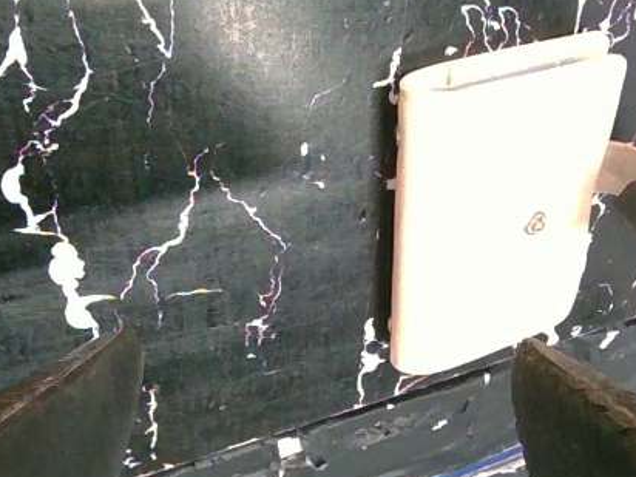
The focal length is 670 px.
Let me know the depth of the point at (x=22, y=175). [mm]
158 millimetres
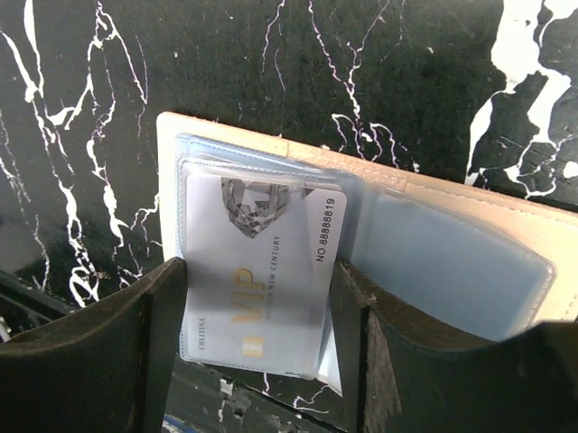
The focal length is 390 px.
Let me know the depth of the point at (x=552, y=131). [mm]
108 millimetres
